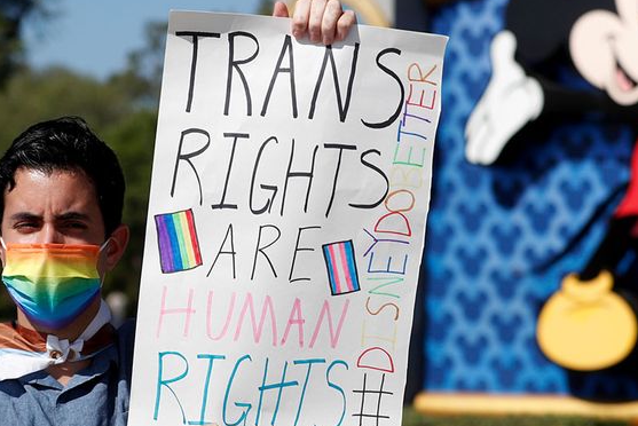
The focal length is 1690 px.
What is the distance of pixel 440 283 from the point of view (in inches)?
560

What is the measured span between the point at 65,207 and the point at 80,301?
0.16 meters

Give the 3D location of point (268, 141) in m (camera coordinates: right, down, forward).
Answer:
(-0.09, -0.13, 2.97)

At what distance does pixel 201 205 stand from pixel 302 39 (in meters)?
0.34

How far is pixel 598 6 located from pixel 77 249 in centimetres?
1109

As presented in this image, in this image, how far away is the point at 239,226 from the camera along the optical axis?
2.97 metres

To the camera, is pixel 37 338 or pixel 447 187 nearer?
pixel 37 338

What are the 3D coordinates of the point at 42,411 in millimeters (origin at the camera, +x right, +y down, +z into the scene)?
(-440, 317, 2711)

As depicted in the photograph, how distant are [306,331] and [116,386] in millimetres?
345

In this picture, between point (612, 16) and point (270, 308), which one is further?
point (612, 16)

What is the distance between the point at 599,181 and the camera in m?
13.6

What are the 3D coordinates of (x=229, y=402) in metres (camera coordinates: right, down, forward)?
(-0.15, 0.32, 2.86)

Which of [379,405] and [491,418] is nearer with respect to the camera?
[379,405]

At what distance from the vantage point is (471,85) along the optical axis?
1412 cm

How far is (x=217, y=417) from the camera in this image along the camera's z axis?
2824 mm

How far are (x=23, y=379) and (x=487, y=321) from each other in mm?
11409

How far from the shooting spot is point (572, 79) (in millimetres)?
13666

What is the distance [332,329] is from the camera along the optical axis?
116 inches

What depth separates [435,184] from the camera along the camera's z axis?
14117 mm

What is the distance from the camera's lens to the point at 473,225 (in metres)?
14.0

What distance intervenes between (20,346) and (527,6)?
11.3 meters
